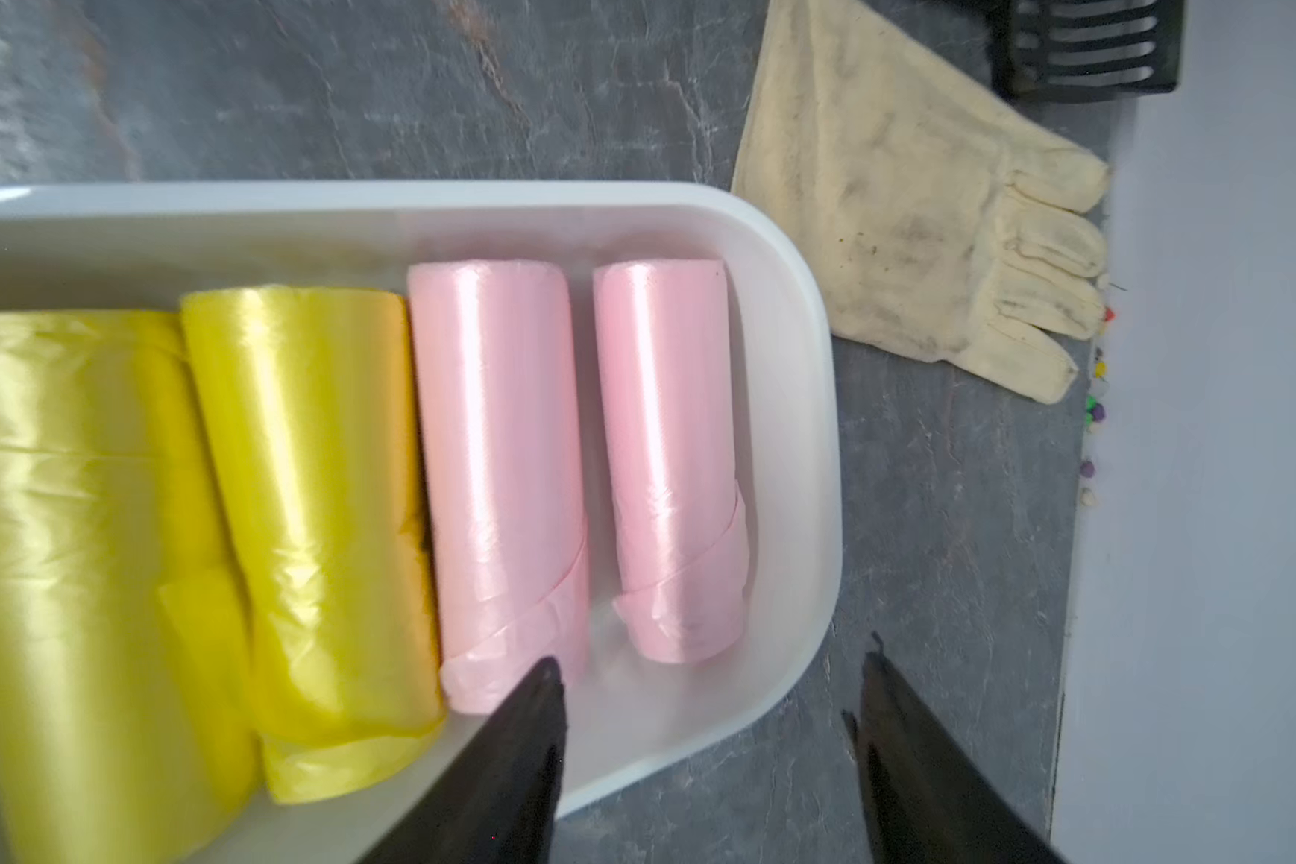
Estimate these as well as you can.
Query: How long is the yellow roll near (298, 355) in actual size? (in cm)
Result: It comes to about 12.3 centimeters.
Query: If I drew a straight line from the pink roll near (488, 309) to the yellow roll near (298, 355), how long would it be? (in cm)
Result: It comes to 4.4 centimeters.
